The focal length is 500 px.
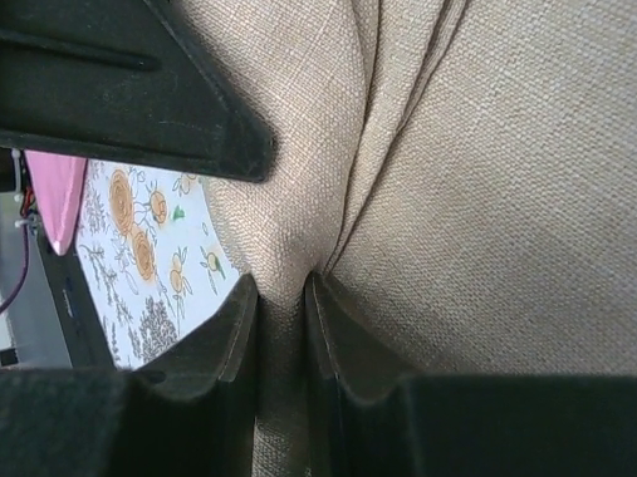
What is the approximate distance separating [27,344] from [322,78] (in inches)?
27.43

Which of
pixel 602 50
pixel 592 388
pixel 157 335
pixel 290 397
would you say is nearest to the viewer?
pixel 592 388

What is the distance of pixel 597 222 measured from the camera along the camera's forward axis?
0.092 metres

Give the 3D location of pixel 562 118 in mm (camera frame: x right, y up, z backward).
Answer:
(46, 23, -95)

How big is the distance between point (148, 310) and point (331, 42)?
20.5 centimetres

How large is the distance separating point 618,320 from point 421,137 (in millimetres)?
56

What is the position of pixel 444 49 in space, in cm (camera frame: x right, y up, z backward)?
(2.8, 4.2, -11.0)

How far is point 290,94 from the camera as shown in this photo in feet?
0.404

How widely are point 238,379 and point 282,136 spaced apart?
0.230 ft

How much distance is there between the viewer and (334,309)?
0.111 meters

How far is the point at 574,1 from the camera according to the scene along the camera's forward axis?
3.54 inches

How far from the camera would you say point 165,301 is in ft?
0.836

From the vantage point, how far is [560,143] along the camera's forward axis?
0.095 m

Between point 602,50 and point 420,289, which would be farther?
point 420,289

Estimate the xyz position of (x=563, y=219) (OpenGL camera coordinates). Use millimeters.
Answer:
(46, 4, -96)

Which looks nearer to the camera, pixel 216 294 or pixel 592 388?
pixel 592 388

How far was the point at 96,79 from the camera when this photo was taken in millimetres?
110

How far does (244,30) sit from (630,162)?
3.48 inches

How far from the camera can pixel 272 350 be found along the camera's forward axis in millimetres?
129

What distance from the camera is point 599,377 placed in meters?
0.035

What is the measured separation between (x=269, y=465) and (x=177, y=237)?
12.9cm

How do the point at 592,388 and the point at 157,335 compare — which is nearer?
the point at 592,388

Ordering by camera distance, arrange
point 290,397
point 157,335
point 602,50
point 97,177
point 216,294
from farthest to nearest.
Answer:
1. point 97,177
2. point 157,335
3. point 216,294
4. point 290,397
5. point 602,50
